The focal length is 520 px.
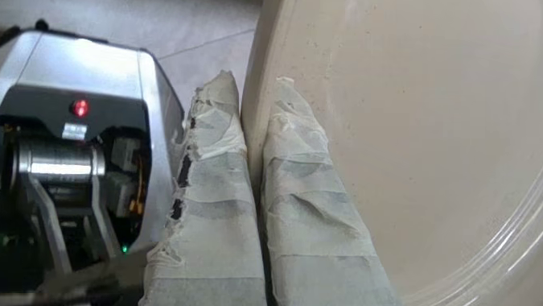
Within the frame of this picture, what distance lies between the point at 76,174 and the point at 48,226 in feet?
0.499

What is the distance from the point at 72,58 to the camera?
2.819 feet

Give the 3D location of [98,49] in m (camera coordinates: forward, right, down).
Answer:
(0.884, -0.309, -0.184)

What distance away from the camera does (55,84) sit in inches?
33.45

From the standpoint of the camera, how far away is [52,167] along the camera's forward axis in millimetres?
931

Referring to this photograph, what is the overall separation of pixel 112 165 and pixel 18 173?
0.226 metres

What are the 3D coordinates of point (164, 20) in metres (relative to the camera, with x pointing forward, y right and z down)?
(1.204, -0.258, -0.316)

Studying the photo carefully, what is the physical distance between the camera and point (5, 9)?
38.64 inches

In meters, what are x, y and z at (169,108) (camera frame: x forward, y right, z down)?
(0.998, -0.203, -0.088)

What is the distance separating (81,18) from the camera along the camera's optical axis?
42.54 inches

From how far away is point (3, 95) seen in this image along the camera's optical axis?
80.4 cm

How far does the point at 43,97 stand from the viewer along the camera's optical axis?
0.842m

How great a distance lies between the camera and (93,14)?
1096mm

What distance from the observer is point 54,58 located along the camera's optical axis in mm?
838

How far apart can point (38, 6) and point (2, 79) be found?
29.4cm
